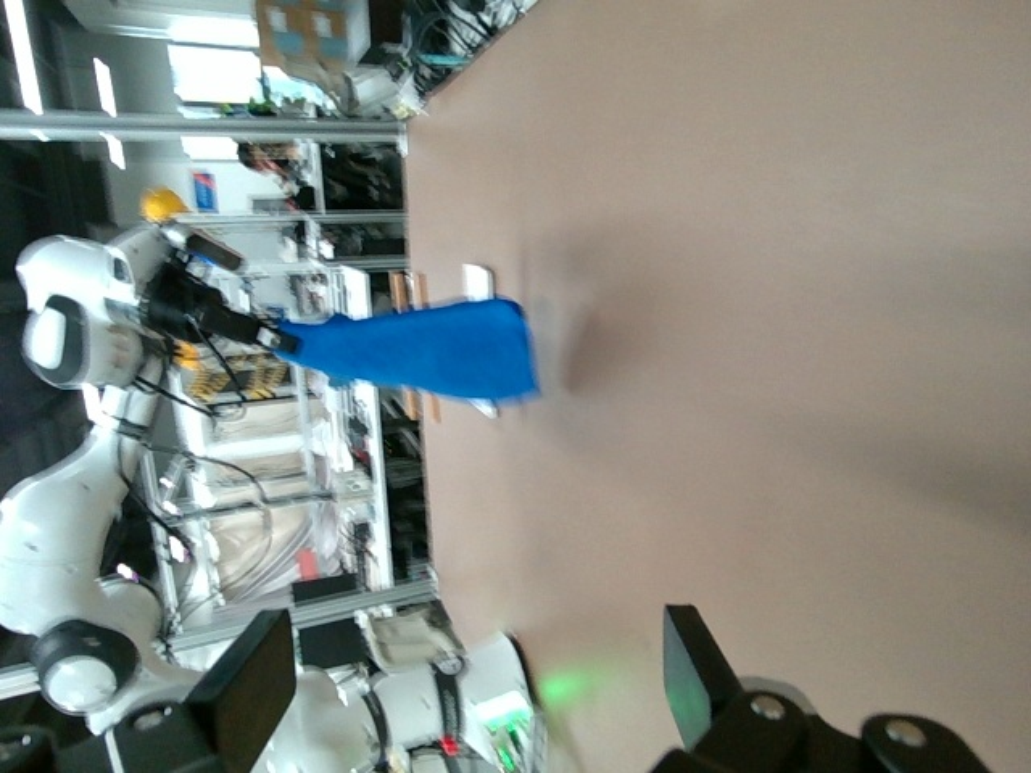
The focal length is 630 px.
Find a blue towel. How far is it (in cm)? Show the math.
Pixel: (463, 350)
Edge pixels: (310, 368), (531, 347)
Size in the image = √((531 - 310)² + (368 - 347)²) = 222 px
Physical size ≈ 26.1 cm
Distance from the camera = focal length · physical size / size in the image = 630 · 26.1 / 222 = 74.1 cm
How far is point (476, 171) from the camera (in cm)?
101.0
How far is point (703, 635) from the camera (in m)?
0.13
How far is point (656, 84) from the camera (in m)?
0.54
